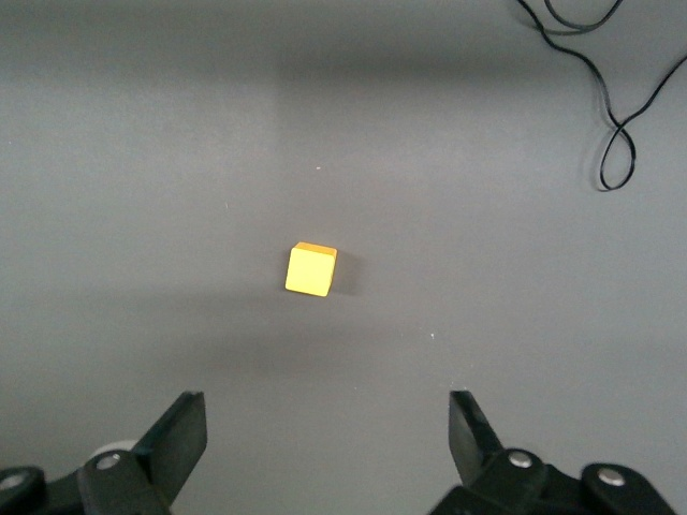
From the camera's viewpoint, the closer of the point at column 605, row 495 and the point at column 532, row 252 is the point at column 605, row 495.
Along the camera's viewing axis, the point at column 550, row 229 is 0.510m out.
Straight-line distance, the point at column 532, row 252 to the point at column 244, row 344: 0.390m.
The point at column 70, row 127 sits 0.518m from the camera.
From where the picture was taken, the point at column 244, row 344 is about 0.554m away.
